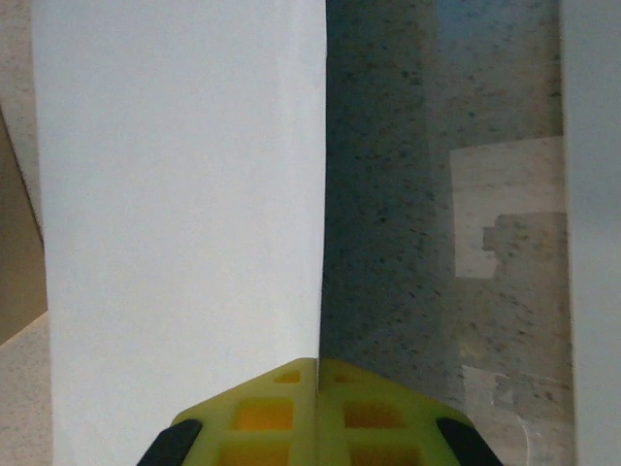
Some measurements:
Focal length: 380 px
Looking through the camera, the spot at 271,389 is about 0.073 m away.
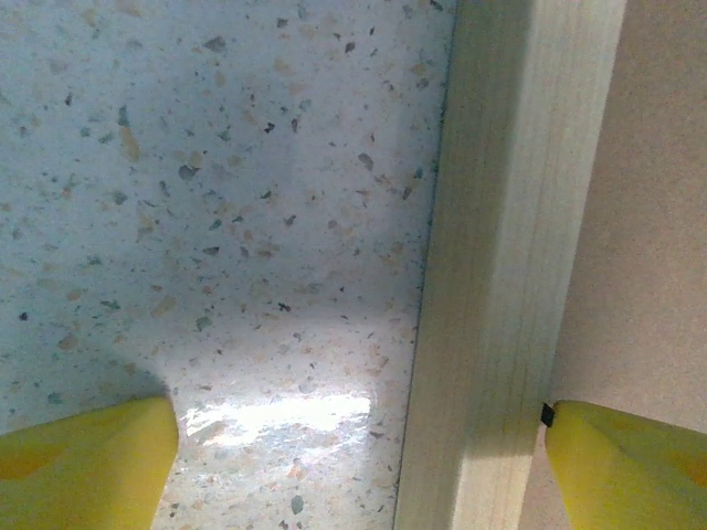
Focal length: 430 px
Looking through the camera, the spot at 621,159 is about 0.109 m away.
